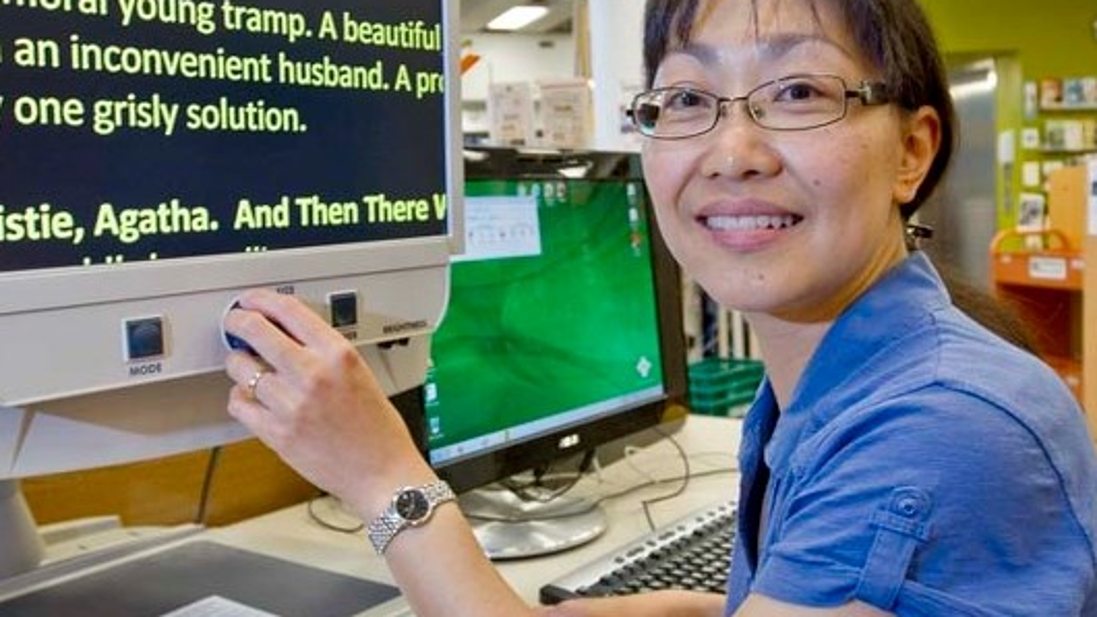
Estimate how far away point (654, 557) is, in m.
1.058
